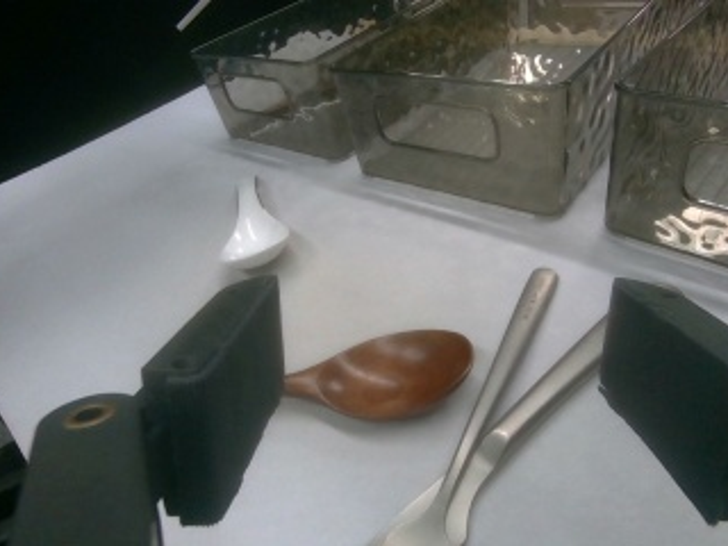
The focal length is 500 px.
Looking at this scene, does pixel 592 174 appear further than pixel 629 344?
Yes

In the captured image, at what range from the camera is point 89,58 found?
1.958 feet

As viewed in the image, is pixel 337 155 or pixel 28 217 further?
pixel 28 217

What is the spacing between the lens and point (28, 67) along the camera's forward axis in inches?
22.20

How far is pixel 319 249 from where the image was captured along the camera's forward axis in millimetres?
299

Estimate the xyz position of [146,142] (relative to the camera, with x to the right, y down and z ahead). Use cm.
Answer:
(-21.1, -12.8, 49.8)

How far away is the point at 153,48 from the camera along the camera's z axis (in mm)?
641

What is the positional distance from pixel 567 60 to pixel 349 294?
31.6 centimetres

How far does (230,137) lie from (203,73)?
5.8 centimetres

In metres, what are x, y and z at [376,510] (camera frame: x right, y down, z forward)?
(0.005, 0.084, 0.174)

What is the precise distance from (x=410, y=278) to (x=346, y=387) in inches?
3.21

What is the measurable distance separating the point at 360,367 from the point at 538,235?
0.13 m

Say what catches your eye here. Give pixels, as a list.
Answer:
- clear bins [710,214]

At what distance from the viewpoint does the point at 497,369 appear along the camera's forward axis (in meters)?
0.20

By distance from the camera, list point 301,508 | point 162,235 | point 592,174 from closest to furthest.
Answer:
1. point 301,508
2. point 592,174
3. point 162,235

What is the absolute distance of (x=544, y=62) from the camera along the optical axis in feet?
1.41

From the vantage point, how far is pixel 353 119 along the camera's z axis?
1.056 ft

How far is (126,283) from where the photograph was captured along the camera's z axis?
12.64 inches
